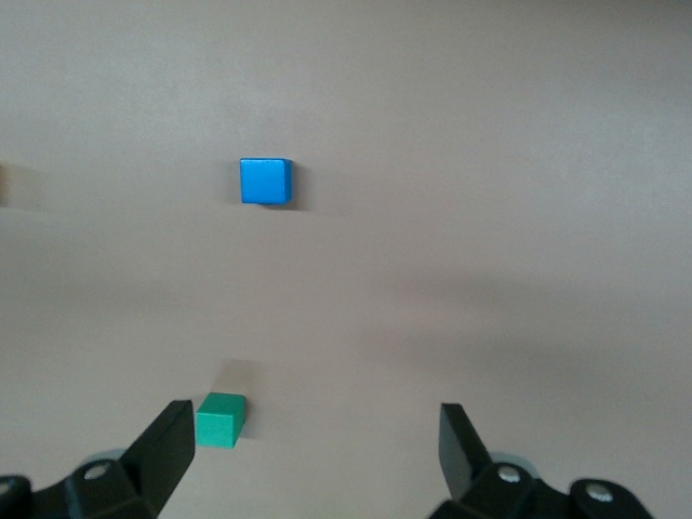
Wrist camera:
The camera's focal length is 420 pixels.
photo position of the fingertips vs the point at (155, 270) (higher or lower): lower
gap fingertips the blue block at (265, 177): 13.9 inches
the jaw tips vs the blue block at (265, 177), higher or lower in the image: lower
